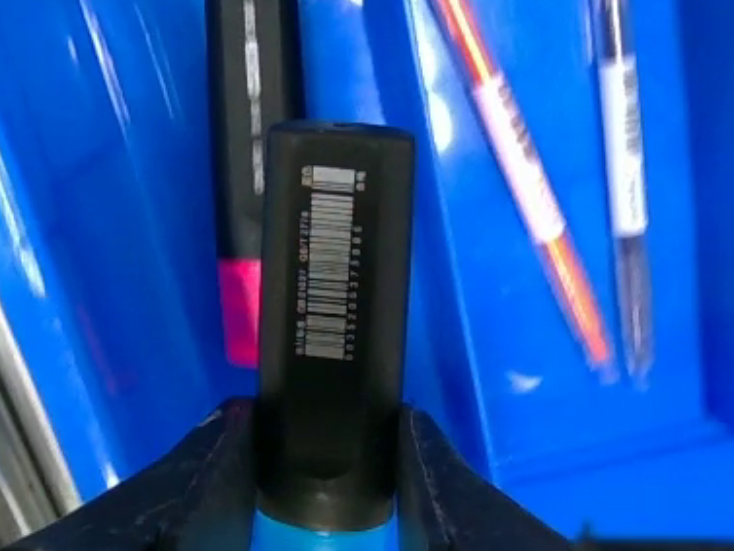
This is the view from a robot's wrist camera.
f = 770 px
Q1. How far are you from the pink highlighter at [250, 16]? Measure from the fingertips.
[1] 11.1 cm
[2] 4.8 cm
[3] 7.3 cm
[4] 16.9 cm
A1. 1

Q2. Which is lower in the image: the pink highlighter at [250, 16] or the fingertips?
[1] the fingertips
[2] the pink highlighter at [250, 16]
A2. 1

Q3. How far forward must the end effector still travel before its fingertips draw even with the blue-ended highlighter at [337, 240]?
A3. 0.5 cm.

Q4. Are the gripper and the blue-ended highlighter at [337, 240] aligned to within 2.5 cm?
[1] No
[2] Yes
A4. 1

